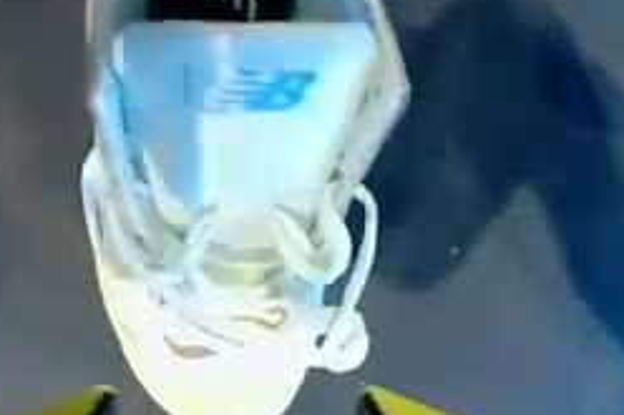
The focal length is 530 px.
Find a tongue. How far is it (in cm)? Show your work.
Pixel: (240, 109)
Edges: (127, 123), (348, 123)
Size in pixels = 348 - 127 = 221 px
True size ~ 6.0 cm
Distance = focal length * true size / size in pixels = 530 * 6.0 / 221 = 14.4 cm
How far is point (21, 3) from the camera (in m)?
0.225
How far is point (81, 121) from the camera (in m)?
0.244
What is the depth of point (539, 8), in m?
0.257
